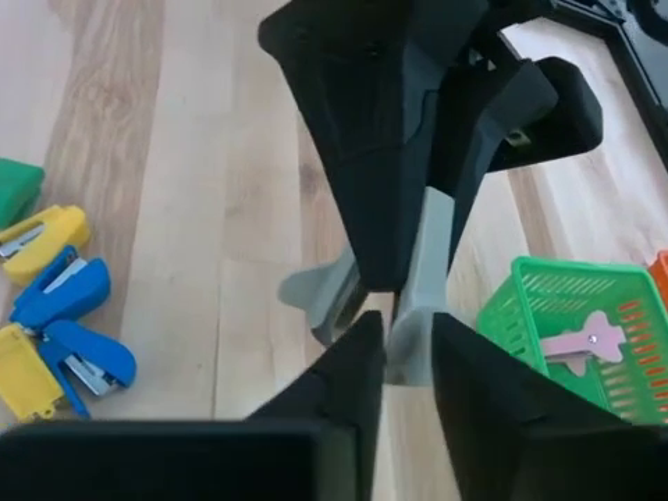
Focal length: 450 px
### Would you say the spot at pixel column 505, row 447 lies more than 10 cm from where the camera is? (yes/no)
no

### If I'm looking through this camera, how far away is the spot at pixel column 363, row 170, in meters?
It's 0.12 m away.

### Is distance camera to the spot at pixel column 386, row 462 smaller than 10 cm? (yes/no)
no

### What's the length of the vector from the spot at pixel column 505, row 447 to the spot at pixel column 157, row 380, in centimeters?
Close to 18 cm.

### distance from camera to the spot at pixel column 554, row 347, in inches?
The camera is 11 in from the spot at pixel column 554, row 347.

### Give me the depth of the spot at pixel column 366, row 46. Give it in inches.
It's roughly 5 in from the lens.

